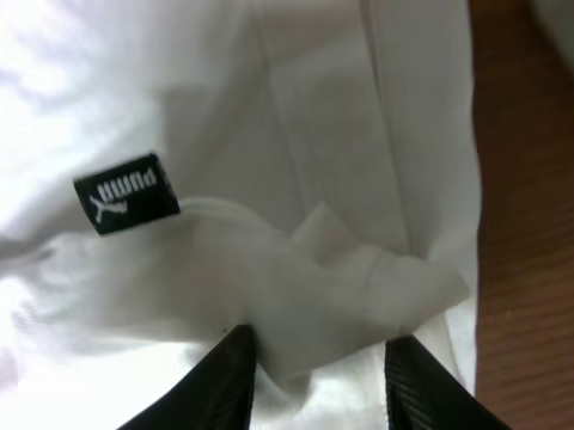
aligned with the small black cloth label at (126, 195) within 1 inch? nope
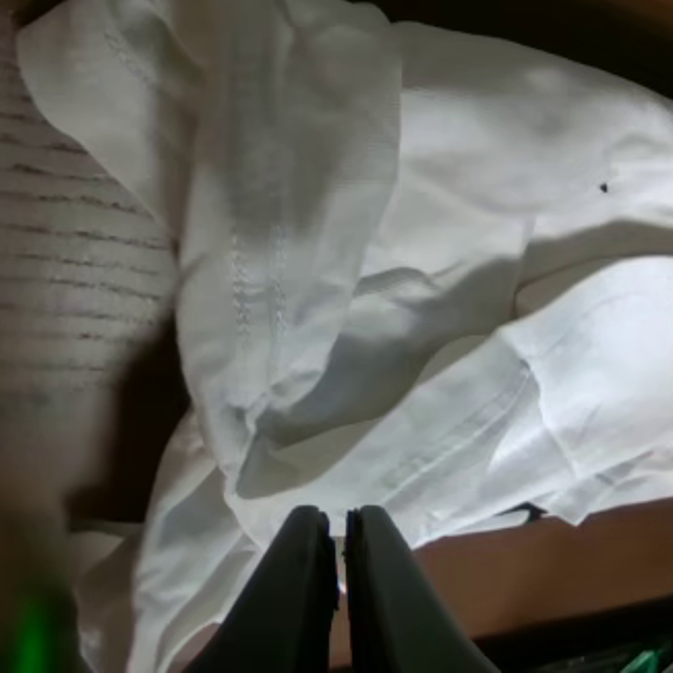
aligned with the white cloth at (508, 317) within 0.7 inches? nope
